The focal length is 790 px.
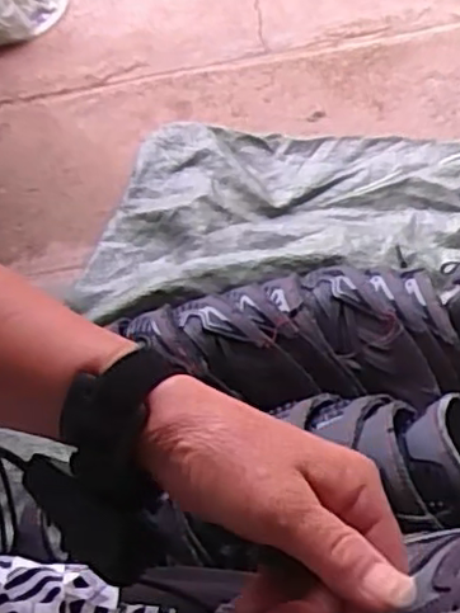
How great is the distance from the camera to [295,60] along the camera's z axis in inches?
47.93

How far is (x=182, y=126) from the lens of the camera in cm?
111.3

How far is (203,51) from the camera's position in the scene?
1.30 metres

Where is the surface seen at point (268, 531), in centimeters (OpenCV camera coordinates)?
(1.5, 8.4, 29.3)

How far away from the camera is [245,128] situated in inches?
45.25

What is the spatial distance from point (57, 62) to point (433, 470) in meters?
0.96

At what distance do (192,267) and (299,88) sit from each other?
1.328 feet

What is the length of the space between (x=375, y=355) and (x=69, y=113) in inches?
26.53

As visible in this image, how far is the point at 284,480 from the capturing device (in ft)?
0.98

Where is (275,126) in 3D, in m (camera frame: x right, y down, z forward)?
(0.067, -0.262, 1.145)

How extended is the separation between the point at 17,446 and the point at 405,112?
70.9 centimetres

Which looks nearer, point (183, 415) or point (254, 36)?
point (183, 415)

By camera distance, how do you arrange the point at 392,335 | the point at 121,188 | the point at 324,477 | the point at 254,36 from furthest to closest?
the point at 254,36 → the point at 121,188 → the point at 392,335 → the point at 324,477

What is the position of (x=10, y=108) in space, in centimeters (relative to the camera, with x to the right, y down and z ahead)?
(-32.9, -30.0, 123.2)

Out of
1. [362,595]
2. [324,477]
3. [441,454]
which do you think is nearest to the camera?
[362,595]

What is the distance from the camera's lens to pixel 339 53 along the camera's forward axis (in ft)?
4.11

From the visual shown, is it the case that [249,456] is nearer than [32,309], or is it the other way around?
[249,456]

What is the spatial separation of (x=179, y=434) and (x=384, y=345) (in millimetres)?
475

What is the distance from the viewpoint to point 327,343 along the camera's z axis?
0.76m

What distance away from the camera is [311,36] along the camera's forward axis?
4.342 ft

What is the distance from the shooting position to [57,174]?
1.12m

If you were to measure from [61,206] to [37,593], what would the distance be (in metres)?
0.75

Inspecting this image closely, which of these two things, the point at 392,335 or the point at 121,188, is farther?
the point at 121,188
